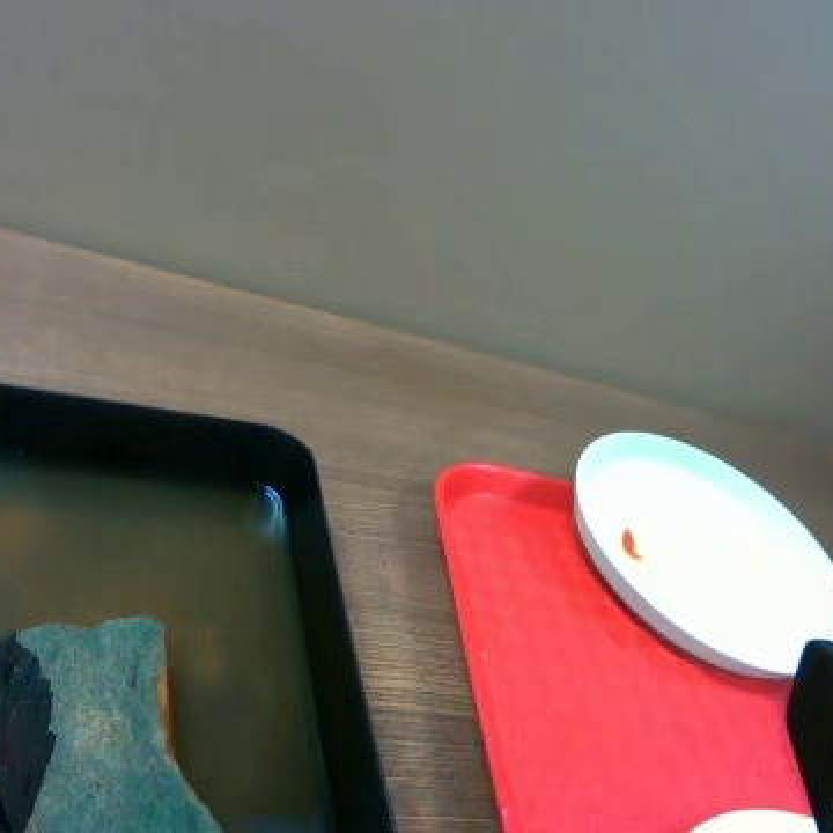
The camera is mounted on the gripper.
Suppose the planner flips the frame vertically. Which side, right or left, holds the red tray at 635,739?
right
Would the centre of the photo get closer to the plate at 711,558 if the plate at 711,558 were nudged slightly leftward?
yes
